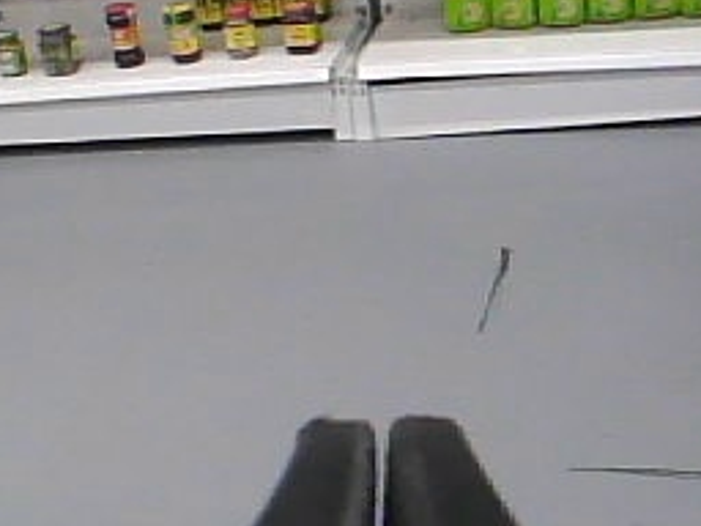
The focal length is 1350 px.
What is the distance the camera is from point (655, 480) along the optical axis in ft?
5.500

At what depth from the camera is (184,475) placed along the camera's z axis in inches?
69.06

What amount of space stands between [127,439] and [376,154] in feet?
3.225

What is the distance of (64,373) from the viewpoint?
2.060 m

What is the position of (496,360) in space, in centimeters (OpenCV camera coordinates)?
(21.2, 14.3, 198.4)

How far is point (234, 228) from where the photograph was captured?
243.7 cm

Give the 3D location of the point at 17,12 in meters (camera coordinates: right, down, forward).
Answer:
(-0.759, -0.571, 3.079)

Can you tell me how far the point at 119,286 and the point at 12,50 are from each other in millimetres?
875

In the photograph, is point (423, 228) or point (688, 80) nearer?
point (423, 228)

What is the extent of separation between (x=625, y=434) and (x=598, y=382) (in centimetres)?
13.5

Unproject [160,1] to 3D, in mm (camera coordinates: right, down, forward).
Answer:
(-419, -573, 2951)

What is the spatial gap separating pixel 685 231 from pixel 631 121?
513 mm

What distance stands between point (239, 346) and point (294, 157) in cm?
72.1

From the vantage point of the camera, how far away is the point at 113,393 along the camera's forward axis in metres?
1.978

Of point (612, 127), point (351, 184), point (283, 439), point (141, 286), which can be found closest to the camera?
point (283, 439)

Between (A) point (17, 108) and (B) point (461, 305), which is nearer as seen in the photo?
(B) point (461, 305)

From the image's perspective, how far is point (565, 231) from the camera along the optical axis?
7.668ft

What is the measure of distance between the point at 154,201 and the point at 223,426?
2.758 ft

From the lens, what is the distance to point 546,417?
1.829 meters

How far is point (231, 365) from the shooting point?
2.009 meters

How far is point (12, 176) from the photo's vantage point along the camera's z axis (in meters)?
2.809

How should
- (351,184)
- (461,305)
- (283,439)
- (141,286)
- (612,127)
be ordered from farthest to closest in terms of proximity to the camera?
(612,127), (351,184), (141,286), (461,305), (283,439)

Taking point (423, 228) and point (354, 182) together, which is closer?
point (423, 228)
